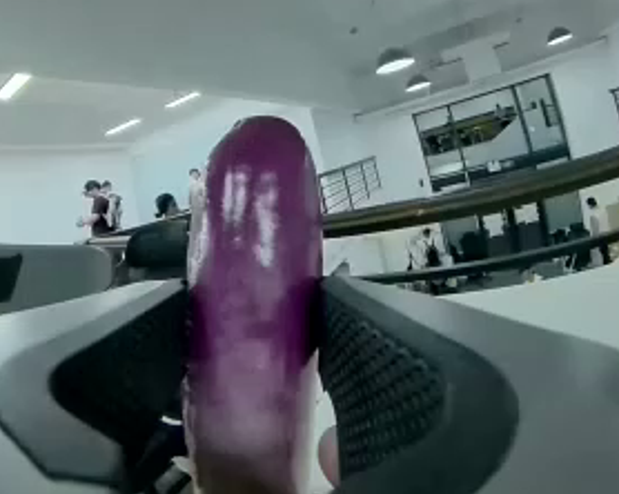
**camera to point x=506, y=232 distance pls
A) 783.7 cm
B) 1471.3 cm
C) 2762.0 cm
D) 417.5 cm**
A) 783.7 cm

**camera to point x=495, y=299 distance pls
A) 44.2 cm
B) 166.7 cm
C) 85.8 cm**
C) 85.8 cm

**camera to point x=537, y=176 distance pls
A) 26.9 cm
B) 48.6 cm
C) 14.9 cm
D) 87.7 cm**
D) 87.7 cm

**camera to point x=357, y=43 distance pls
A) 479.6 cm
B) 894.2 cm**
A) 479.6 cm

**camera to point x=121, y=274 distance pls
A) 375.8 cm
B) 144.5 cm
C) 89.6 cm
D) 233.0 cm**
B) 144.5 cm

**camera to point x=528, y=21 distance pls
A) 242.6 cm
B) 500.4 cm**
B) 500.4 cm

